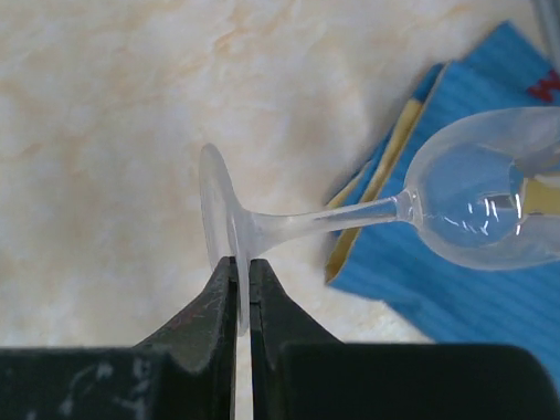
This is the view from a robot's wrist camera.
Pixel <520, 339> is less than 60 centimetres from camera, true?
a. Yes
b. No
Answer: a
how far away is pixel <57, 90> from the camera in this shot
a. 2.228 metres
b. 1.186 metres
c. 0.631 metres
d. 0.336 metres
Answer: d
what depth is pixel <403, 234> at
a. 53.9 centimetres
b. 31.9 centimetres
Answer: b
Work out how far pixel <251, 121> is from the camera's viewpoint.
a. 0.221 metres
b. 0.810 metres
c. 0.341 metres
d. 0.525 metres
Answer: c
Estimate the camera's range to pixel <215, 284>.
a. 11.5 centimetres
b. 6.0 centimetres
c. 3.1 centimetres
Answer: a
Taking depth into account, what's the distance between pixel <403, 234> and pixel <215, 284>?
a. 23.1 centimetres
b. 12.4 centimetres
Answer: a
